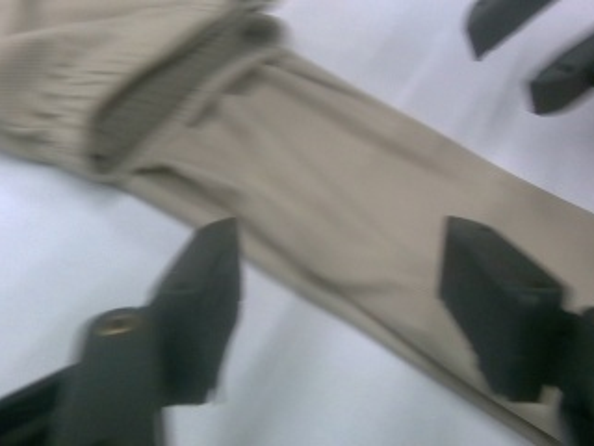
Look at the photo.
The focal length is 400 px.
Looking through the camera, the surface at (316, 262) is about 17.0 cm away.
In camera coordinates, the surface at (43, 354) has a depth of 14.3 cm.
From the lens, the surface at (407, 90) is about 23.6 cm away.
Between the surface at (43, 354) and the surface at (77, 341), the distance is 1.1 cm.
distance from the surface at (238, 157) to the surface at (316, 262) is roughly 6.4 cm
The camera is separated from the surface at (238, 157) by 19.2 cm.
